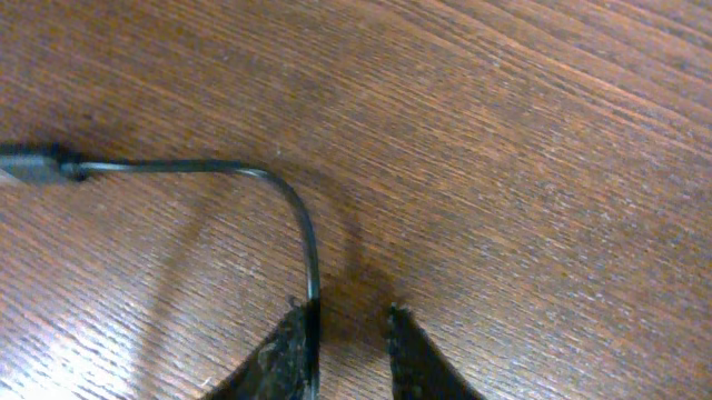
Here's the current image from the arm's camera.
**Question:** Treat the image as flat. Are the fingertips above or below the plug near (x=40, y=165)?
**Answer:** below

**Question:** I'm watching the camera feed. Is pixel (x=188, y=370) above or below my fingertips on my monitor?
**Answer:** below

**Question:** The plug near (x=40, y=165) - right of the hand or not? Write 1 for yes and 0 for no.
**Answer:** 0

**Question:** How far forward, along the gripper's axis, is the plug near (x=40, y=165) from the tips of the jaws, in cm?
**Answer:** 2.2

